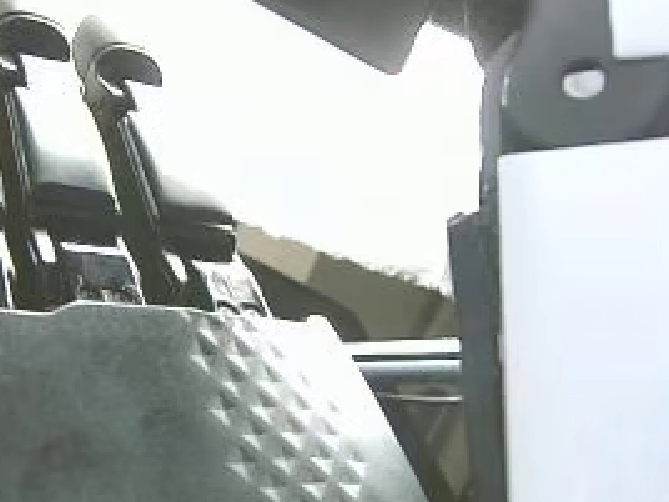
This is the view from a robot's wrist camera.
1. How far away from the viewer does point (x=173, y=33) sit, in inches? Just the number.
18.2
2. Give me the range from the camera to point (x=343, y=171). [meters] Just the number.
0.550
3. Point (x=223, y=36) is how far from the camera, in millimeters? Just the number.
475
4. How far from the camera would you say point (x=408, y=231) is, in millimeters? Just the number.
587
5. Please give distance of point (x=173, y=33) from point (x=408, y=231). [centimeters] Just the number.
21.6
